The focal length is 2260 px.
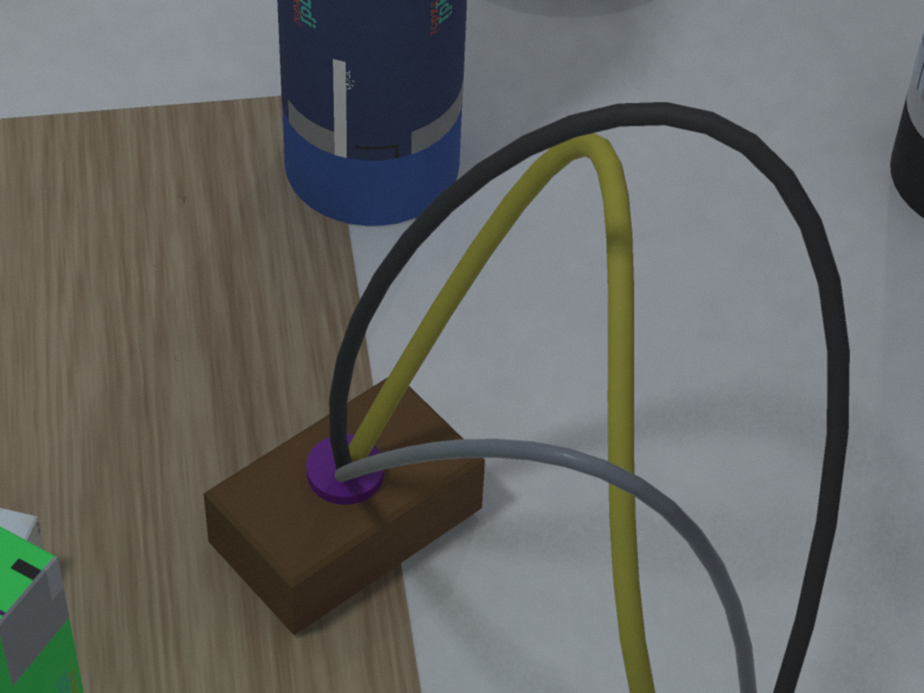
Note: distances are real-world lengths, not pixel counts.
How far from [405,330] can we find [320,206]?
0.073 metres

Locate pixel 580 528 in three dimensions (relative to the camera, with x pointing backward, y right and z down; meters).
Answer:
(-0.863, 0.045, 0.069)

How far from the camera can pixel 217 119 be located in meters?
0.993

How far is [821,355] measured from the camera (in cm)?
92.0

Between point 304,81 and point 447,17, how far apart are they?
2.57 inches

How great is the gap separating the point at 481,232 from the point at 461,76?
0.612ft

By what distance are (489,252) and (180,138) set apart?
26.8 cm

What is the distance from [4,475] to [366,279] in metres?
0.172

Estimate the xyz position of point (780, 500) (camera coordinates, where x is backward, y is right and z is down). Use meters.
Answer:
(-0.874, 0.123, 0.060)

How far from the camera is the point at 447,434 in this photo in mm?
844

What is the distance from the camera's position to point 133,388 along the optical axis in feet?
2.944

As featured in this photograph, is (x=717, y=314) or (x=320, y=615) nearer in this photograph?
(x=320, y=615)

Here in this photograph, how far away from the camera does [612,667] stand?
825 mm

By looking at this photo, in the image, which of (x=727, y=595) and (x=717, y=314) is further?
(x=717, y=314)

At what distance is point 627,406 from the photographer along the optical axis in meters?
0.660

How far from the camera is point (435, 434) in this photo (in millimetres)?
843

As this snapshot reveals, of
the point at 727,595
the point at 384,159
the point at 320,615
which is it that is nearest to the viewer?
the point at 727,595

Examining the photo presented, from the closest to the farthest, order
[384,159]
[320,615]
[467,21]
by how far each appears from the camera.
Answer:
[320,615] < [384,159] < [467,21]

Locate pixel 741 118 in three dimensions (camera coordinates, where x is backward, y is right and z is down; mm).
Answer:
(-1004, 124, -101)

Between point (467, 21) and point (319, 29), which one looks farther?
point (467, 21)

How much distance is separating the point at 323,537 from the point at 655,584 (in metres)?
0.129

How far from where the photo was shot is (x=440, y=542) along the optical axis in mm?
857

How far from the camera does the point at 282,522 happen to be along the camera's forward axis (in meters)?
0.816
